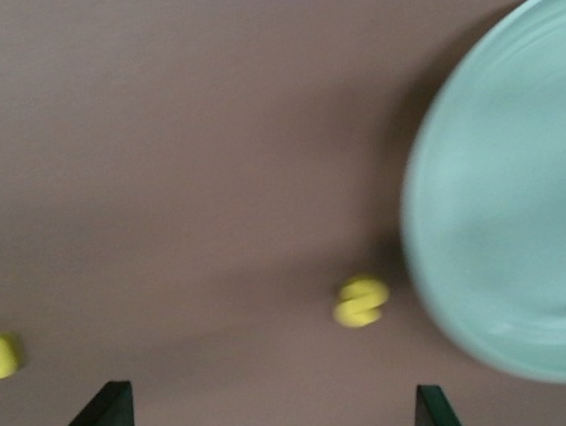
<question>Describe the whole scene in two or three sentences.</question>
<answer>A pale blue-green plate sits at the right edge of a plain brownish surface, partly out of view. Two small yellow objects lie on the surface, one near the plate and one cut off at the left edge. The dark tips of a gripper show along the bottom.</answer>
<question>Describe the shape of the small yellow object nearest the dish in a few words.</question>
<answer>Small, twisted and spiral-like</answer>
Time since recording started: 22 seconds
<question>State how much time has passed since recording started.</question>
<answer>22 seconds have passed since recording started.</answer>
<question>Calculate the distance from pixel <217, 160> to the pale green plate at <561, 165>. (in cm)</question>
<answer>~16.6 cm</answer>
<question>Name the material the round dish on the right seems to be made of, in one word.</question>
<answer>Plastic</answer>
